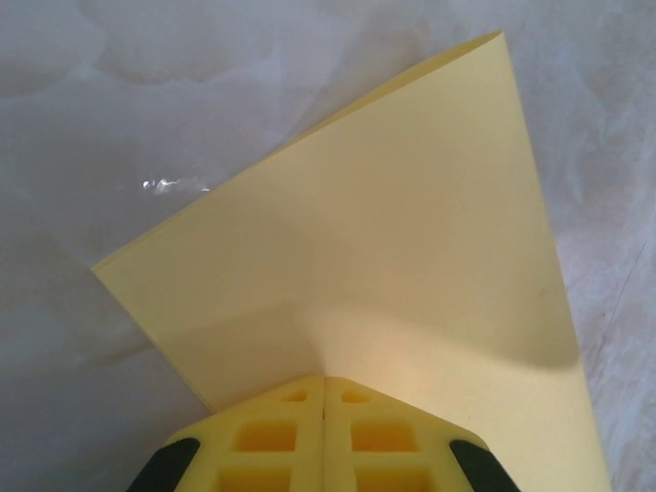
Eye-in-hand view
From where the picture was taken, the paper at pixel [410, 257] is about 4 inches away.
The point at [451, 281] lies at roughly 4 inches from the camera.
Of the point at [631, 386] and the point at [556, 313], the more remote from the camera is the point at [631, 386].
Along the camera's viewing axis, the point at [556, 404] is 7 inches out.
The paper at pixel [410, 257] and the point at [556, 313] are 3 inches apart.
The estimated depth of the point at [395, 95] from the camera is 3 inches.
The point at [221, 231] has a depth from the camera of 3 inches.
